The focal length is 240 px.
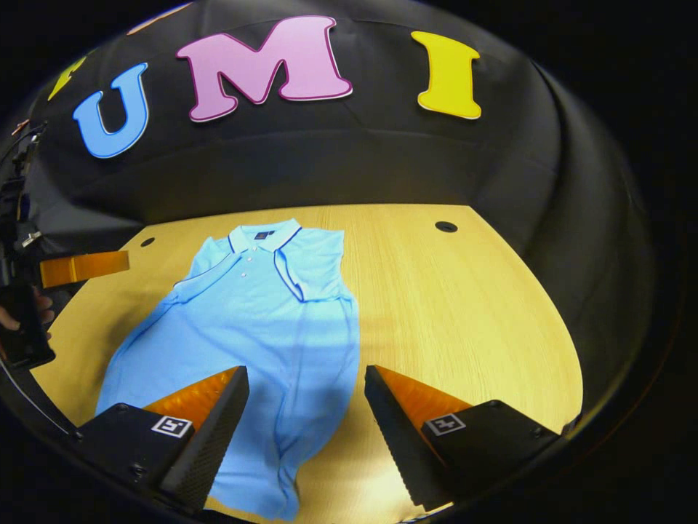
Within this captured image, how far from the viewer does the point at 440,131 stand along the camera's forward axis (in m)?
0.453

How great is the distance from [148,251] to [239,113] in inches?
19.73

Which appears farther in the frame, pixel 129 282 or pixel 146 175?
pixel 146 175

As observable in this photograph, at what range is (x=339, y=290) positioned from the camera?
34.7 cm

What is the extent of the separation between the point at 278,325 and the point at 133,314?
30.8 cm

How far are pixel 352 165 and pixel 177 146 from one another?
1.497 feet

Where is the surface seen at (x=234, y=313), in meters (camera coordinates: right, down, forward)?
(-0.171, 0.089, 0.314)

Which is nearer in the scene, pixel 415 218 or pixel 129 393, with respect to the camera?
pixel 129 393

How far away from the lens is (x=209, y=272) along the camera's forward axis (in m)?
0.386

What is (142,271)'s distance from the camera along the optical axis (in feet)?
1.348

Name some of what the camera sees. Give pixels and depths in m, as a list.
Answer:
- shirt (259, 319): 0.306 m

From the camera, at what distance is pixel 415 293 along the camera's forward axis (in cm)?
35.5

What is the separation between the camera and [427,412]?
3.27 inches

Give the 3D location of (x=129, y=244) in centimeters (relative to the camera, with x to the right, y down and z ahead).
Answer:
(-75.2, -7.7, 53.9)

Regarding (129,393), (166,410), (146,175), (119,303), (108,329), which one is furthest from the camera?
(146,175)

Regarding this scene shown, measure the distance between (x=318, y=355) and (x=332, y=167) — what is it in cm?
48.3

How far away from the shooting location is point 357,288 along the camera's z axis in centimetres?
36.7

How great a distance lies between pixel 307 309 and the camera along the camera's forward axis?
324mm
